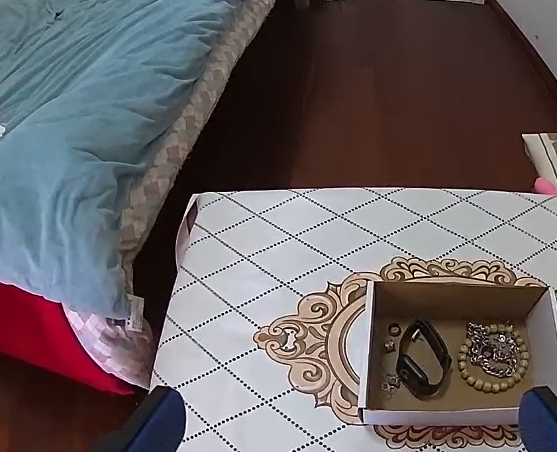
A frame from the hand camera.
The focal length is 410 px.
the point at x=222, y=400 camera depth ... 38.5 cm
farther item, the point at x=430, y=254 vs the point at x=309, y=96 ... the point at x=309, y=96
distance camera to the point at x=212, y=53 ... 86.5 cm
